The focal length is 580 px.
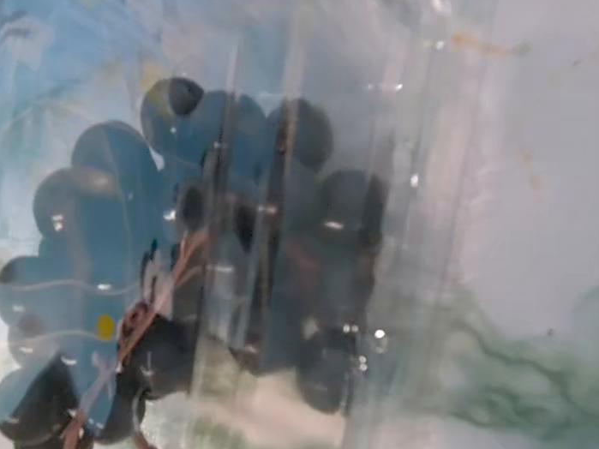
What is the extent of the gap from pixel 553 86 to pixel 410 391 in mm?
68

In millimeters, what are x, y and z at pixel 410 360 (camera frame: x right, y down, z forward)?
(25, 31, 140)

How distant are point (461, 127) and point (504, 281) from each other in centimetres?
3.5

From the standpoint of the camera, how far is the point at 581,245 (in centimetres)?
12.6

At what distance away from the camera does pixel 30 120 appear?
249mm

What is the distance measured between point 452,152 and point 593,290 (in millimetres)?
41

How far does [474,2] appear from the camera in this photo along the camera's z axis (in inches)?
5.85

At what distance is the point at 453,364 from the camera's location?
0.440ft

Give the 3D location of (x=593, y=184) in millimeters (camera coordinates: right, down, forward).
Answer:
(57, -6, 127)

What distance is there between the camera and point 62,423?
15.4 centimetres

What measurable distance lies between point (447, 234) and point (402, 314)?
0.066 feet

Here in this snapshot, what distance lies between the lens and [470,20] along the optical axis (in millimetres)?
148

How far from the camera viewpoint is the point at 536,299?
0.13 meters

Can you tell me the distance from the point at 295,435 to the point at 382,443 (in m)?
0.03

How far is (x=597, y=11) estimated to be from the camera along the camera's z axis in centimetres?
13.4

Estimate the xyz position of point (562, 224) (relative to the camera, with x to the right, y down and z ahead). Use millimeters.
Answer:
(52, 1, 129)

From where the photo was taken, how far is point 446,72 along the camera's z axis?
149 mm
